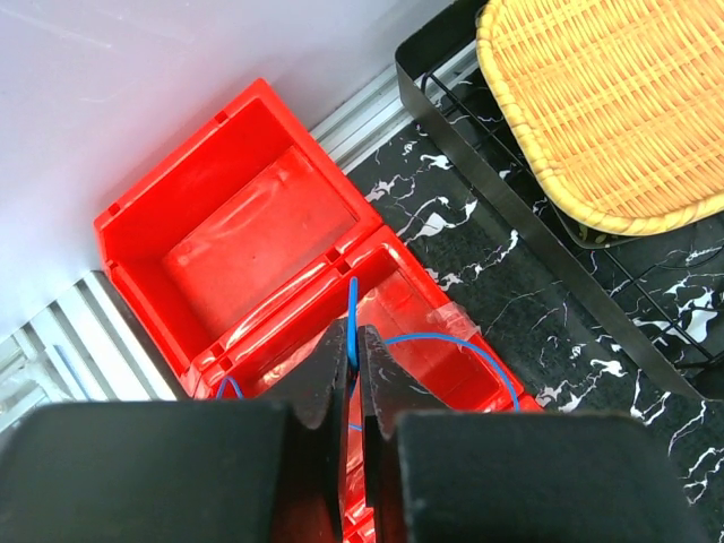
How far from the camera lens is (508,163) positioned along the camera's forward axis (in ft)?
1.052

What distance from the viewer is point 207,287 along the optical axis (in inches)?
13.52

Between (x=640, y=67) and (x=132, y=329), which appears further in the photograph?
(x=132, y=329)

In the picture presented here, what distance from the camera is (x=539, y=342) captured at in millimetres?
309

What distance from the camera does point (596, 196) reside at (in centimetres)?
26.7

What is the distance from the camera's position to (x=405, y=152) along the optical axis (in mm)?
332

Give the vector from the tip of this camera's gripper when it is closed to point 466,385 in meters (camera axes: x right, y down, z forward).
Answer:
(0.070, 0.054, 0.144)

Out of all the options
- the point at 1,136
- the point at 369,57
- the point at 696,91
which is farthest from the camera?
the point at 369,57

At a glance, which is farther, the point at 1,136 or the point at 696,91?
the point at 696,91

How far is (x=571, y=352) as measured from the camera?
0.305 meters

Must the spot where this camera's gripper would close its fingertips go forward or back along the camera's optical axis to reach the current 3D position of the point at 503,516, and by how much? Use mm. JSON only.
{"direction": "back", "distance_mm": 114}

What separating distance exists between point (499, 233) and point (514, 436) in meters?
0.301

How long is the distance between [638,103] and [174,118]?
293 mm

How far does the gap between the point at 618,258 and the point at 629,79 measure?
118 millimetres

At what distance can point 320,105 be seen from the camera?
0.354m

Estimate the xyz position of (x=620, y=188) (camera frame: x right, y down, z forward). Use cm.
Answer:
(15.7, -5.3, 26.7)

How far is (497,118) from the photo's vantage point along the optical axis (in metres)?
0.323

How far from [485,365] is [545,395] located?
9.7cm

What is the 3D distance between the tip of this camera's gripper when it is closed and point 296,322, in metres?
0.119

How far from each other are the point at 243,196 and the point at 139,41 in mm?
141

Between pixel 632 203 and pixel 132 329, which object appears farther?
pixel 132 329

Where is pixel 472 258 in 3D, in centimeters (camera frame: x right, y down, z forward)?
(7.9, -1.2, 31.9)

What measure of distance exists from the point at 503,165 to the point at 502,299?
0.097m

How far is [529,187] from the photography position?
31.8cm

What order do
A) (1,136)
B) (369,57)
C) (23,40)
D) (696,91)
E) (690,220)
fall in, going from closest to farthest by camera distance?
1. (23,40)
2. (1,136)
3. (690,220)
4. (696,91)
5. (369,57)

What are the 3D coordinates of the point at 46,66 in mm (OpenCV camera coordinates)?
(-142, -94, 195)

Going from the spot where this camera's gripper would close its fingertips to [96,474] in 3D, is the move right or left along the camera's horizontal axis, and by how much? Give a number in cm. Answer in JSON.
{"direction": "left", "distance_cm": 1.6}
